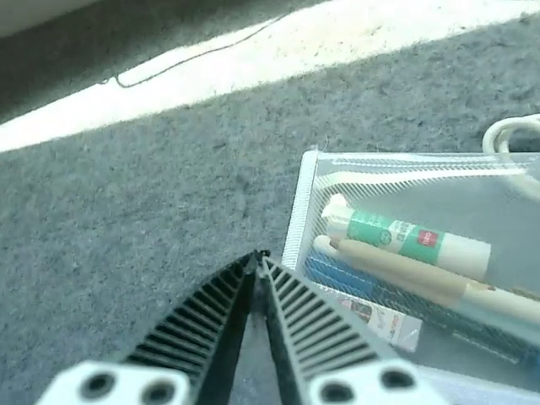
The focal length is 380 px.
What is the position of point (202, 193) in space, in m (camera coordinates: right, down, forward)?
(-0.049, -0.007, 0.276)

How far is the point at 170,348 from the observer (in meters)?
0.09

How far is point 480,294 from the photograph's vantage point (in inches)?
6.92

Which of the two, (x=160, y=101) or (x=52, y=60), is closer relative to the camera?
(x=160, y=101)

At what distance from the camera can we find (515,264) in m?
0.19

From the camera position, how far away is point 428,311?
197 mm

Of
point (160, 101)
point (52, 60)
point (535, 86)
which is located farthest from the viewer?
point (52, 60)

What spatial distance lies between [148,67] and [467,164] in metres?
0.29

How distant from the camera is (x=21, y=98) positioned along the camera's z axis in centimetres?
40.0

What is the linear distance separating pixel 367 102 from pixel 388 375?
0.22 metres

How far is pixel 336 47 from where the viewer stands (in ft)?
0.98

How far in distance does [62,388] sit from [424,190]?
207mm

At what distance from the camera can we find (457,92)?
0.25 metres

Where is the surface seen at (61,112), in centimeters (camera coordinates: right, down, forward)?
(-20.1, -8.7, 36.9)

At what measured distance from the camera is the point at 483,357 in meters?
0.18

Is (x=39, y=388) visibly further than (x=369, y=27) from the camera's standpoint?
No

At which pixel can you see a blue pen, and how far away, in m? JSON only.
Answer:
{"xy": [371, 291], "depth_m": 0.208}

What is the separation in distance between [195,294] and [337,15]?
286 millimetres
